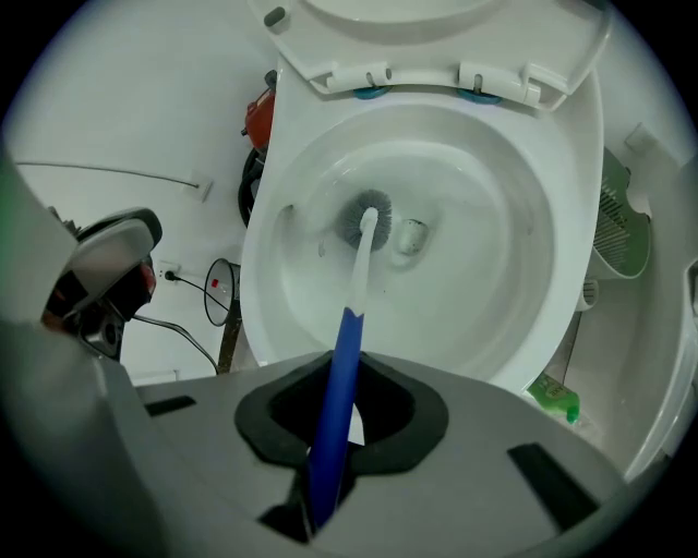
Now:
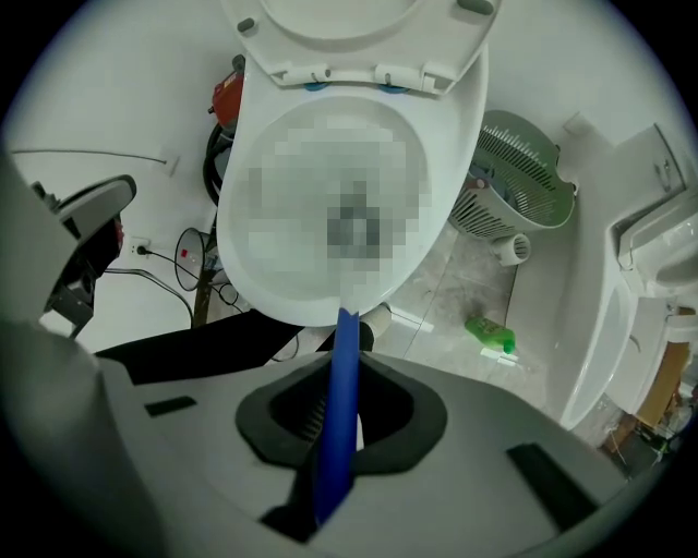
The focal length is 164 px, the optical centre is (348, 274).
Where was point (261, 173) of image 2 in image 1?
[299, 202]
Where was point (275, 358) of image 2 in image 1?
hidden
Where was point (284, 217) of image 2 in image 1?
[328, 261]
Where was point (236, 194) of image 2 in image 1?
[266, 232]
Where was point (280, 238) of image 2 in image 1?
[323, 289]
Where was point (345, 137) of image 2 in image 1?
[409, 158]
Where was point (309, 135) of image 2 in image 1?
[361, 155]
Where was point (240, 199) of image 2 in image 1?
[272, 239]
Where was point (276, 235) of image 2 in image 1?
[318, 286]
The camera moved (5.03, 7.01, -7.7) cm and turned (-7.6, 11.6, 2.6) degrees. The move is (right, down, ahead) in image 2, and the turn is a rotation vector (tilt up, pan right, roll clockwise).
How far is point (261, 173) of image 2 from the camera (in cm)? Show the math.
Match in image 1: (299, 202)
Lens distortion: too large to triangulate
Depth: about 29.6 cm
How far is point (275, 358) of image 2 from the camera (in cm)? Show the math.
Match in image 1: hidden, so can't triangulate
Depth: about 71.1 cm
